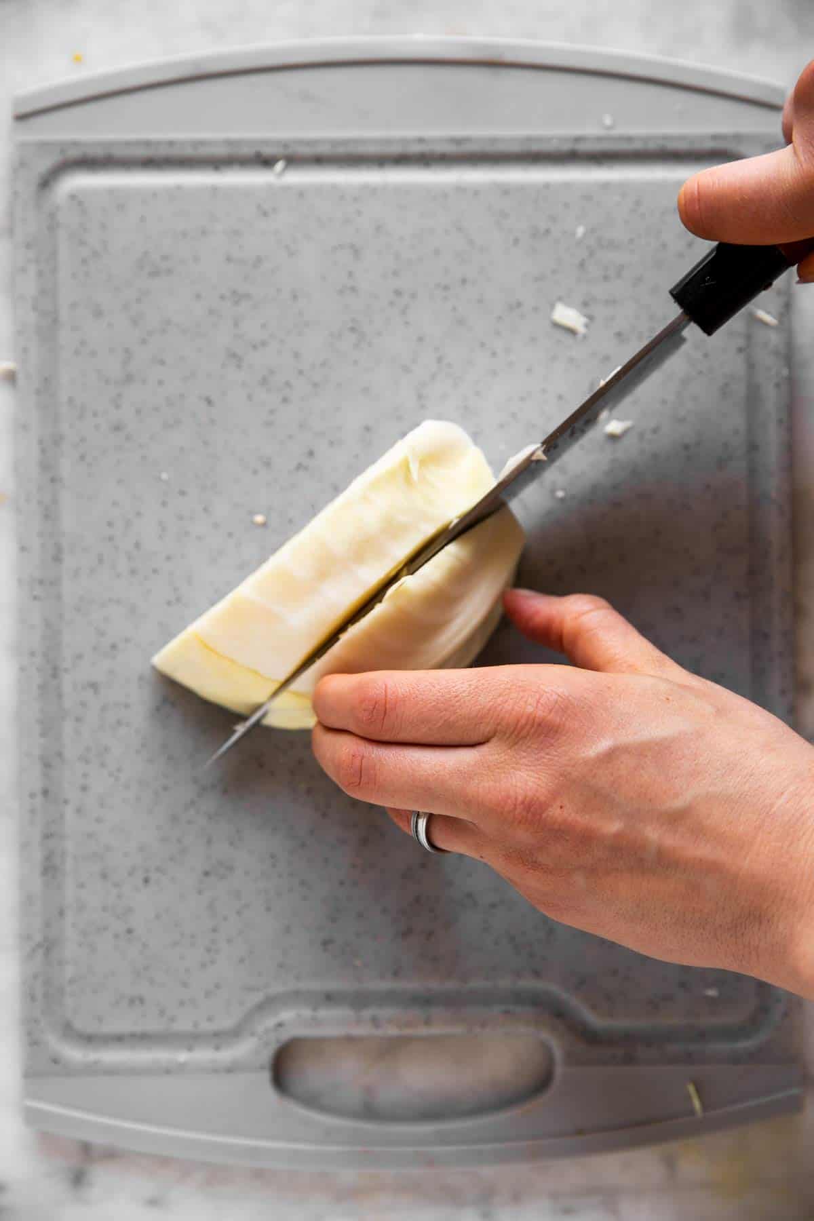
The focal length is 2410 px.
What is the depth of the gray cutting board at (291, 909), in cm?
71.6
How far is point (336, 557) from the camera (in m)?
0.688
